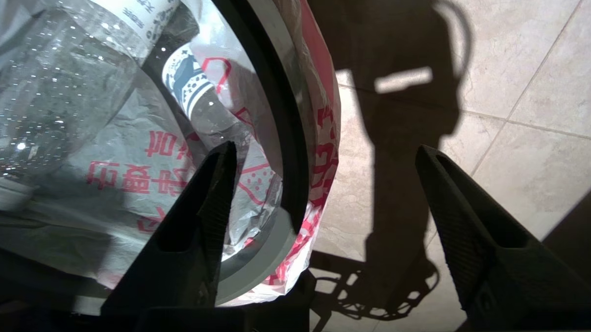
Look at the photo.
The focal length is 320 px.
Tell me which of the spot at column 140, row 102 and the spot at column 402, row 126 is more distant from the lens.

I think the spot at column 402, row 126.

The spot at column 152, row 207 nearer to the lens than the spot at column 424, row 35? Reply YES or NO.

YES

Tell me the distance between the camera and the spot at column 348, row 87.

Roughly 16.0 in.

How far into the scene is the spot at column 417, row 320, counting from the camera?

27.5 in or so.

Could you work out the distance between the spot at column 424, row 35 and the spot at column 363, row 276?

Approximately 18.0 in.

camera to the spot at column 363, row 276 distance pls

Depth: 24.6 in.

